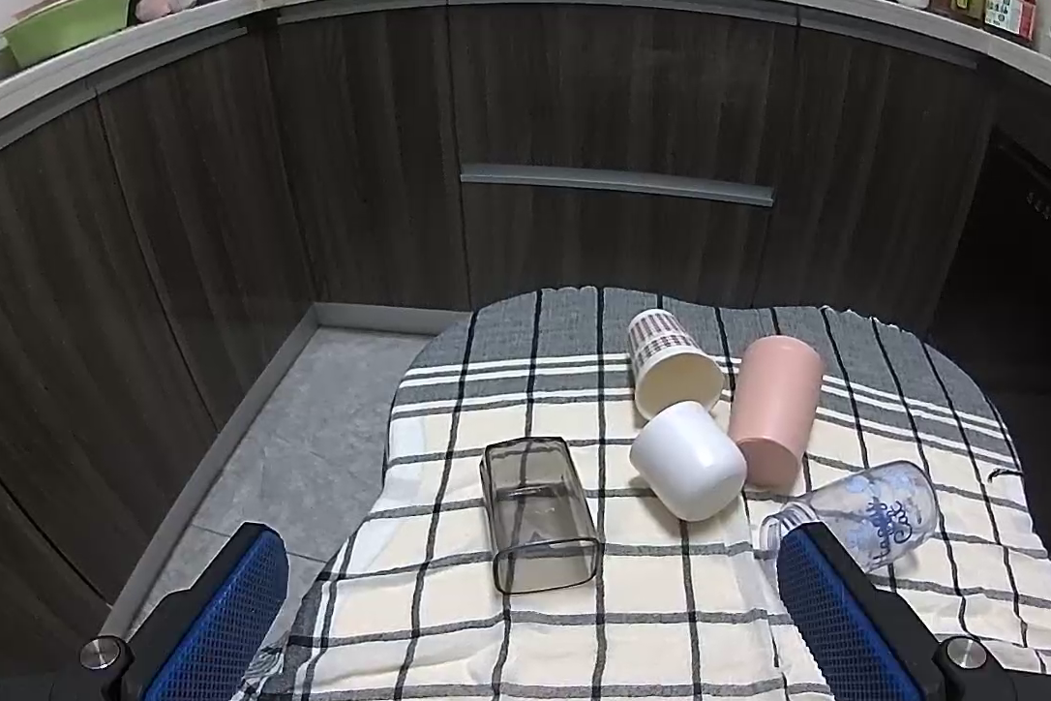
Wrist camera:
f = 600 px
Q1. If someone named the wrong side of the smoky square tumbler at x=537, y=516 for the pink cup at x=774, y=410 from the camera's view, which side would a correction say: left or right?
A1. Right

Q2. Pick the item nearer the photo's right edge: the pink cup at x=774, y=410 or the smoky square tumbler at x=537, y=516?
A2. The pink cup

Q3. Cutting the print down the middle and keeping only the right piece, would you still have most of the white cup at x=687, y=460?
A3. Yes

